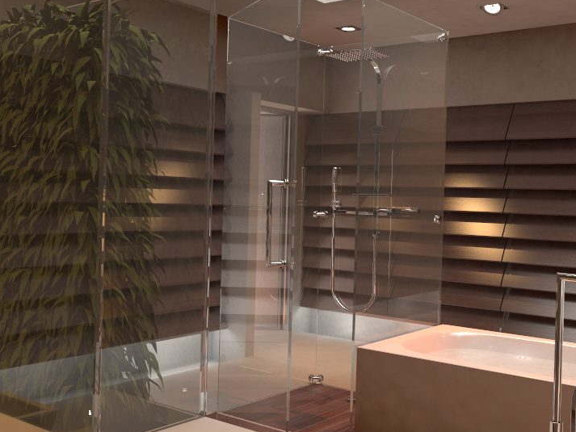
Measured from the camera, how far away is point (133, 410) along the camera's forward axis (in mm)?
1768

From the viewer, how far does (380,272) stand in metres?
3.63

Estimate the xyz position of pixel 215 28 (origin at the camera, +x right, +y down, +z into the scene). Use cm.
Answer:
(-20, -51, 193)

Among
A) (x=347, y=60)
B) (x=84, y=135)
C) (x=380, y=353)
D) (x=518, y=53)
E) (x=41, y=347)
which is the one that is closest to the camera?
(x=84, y=135)

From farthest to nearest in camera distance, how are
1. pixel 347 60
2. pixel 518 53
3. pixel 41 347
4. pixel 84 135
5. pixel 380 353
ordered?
1. pixel 518 53
2. pixel 347 60
3. pixel 380 353
4. pixel 41 347
5. pixel 84 135

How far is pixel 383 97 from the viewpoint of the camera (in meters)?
3.58

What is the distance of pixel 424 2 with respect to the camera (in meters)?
4.60

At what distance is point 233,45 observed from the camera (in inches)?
153

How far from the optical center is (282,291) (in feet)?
10.8

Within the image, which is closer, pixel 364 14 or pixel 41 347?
pixel 41 347

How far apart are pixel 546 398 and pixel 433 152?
5.26ft

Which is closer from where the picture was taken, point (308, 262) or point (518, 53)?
point (308, 262)

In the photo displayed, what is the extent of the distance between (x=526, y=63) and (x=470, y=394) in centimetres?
322

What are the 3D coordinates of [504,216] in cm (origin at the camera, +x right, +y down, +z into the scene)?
(169, 0, 556)

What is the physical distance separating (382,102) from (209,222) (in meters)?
1.87

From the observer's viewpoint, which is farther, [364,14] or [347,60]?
[347,60]

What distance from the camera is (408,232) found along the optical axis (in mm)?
3832

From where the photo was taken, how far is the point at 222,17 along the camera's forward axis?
5.46 meters

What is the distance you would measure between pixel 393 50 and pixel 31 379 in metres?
2.49

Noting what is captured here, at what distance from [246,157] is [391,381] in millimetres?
1326

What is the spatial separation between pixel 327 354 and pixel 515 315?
1730mm

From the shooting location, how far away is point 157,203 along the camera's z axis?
5.90 feet

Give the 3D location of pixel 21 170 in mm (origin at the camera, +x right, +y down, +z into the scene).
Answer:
(-697, -119, 1893)
